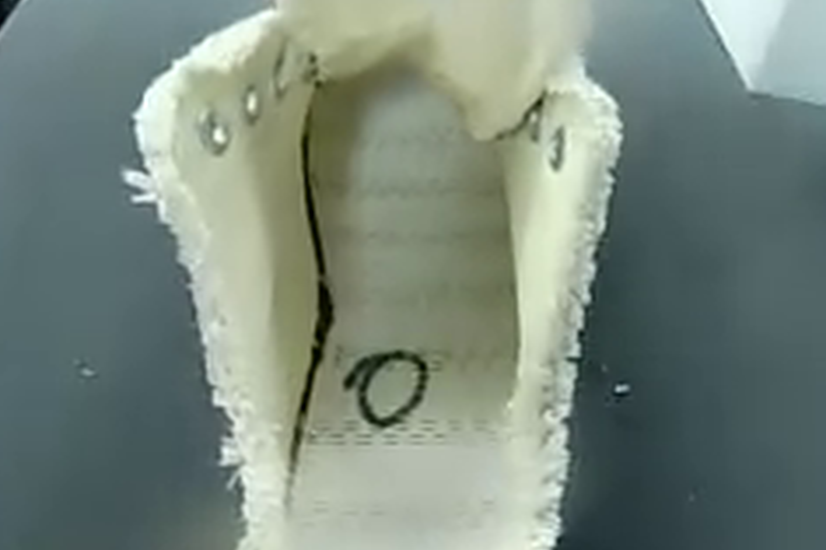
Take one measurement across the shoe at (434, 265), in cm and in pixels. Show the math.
Actual size ≈ 8.2 cm
Opposite edges: (194, 301), (595, 241)
Size in the image = √((595 - 194)² + (301 - 241)²) = 405 px
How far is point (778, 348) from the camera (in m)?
0.24
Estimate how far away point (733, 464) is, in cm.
21.5
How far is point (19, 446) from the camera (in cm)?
20.7
